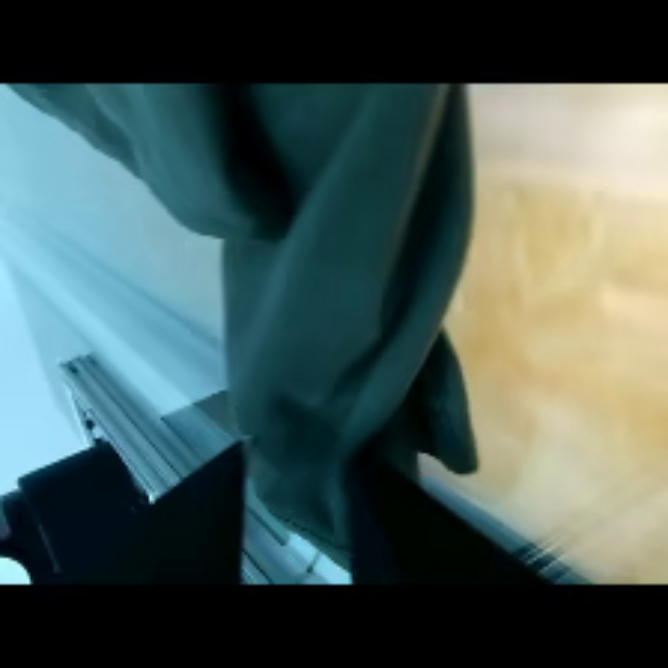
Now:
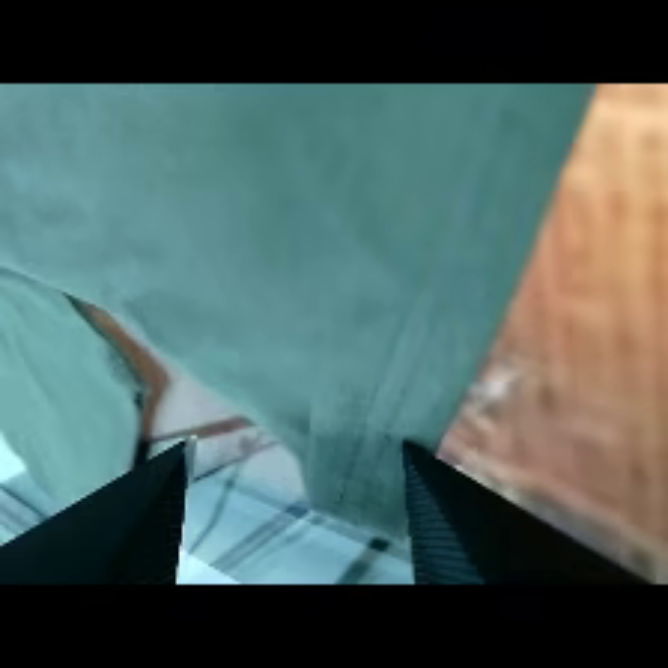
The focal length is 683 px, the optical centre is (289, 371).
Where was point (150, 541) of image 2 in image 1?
on the gripper
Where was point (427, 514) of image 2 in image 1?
on the gripper
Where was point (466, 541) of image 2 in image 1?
on the gripper
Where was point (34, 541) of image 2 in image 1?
on the gripper
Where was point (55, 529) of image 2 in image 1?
on the gripper
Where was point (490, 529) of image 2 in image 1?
on the gripper
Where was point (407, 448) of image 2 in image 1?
on the gripper
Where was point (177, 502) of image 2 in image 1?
on the gripper
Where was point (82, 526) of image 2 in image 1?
on the gripper
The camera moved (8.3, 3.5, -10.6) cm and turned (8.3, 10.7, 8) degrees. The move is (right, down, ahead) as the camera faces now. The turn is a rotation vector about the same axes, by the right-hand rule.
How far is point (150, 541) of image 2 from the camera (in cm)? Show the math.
In image 1: it moves with the camera, so can't triangulate
Estimated depth ~ 16.0 cm
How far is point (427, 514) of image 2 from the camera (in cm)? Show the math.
In image 1: it moves with the camera, so can't triangulate
Estimated depth ~ 17.1 cm
